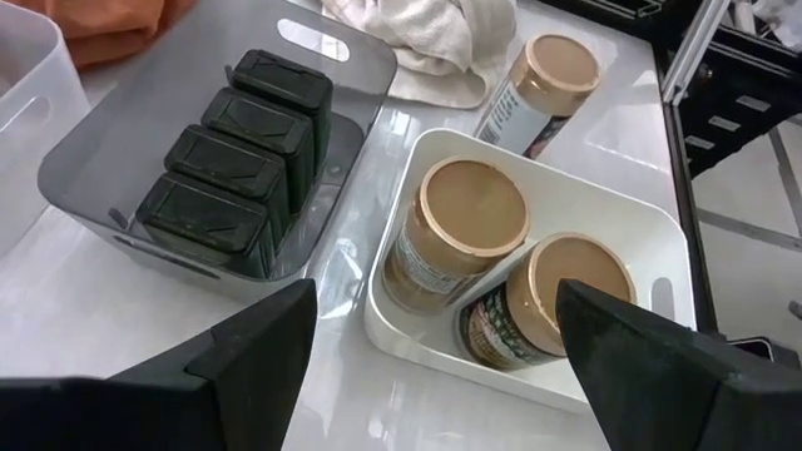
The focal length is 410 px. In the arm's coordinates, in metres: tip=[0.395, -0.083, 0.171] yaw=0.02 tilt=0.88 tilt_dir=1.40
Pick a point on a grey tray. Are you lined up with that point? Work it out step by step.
Grey tray: pixel (75, 177)
Going straight down, the gripper lands at: (360, 390)
Gap right in the image ≈ -0.162 m
Gap up in the image ≈ 0.090 m
Image right, in the arm's axes = (cos(yaw), sin(yaw)) = (cos(0.02), sin(0.02)) = (1.000, 0.020)
Image up, in the arm's axes = (-sin(yaw), cos(yaw)) = (-0.020, 1.000)
Move = gap right * image right + gap up * image up = -0.162 * (1.000, 0.020) + 0.090 * (-0.020, 1.000) = (-0.164, 0.087) m
Goal = tip + move = (0.395, -0.083) + (-0.164, 0.087) = (0.231, 0.004) m
Distance to move = sqrt((-0.164)^2 + 0.087^2) = 0.186 m
Lined up (within 0.02 m)? 0.186 >= 0.02, so no
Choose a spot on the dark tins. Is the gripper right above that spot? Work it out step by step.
Dark tins: pixel (239, 155)
Going straight down, the gripper lands at: (360, 390)
Gap right in the image ≈ -0.081 m
Gap up in the image ≈ 0.104 m
Image right, in the arm's axes = (cos(yaw), sin(yaw)) = (cos(0.02), sin(0.02)) = (1.000, 0.020)
Image up, in the arm's axes = (-sin(yaw), cos(yaw)) = (-0.020, 1.000)
Move = gap right * image right + gap up * image up = -0.081 * (1.000, 0.020) + 0.104 * (-0.020, 1.000) = (-0.083, 0.102) m
Goal = tip + move = (0.395, -0.083) + (-0.083, 0.102) = (0.312, 0.019) m
Distance to move = sqrt((-0.083)^2 + 0.102^2) = 0.132 m
Lined up (within 0.02 m)? 0.132 >= 0.02, so no
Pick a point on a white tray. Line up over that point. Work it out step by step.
White tray: pixel (652, 268)
Going straight down, the gripper lands at: (360, 390)
Gap right in the image ≈ 0.197 m
Gap up in the image ≈ 0.077 m
Image right, in the arm's axes = (cos(yaw), sin(yaw)) = (cos(0.02), sin(0.02)) = (1.000, 0.020)
Image up, in the arm's axes = (-sin(yaw), cos(yaw)) = (-0.020, 1.000)
Move = gap right * image right + gap up * image up = 0.197 * (1.000, 0.020) + 0.077 * (-0.020, 1.000) = (0.195, 0.081) m
Goal = tip + move = (0.395, -0.083) + (0.195, 0.081) = (0.590, -0.002) m
Distance to move = sqrt(0.195^2 + 0.081^2) = 0.211 m
Already lined up (within 0.02 m)? 0.211 >= 0.02, so no
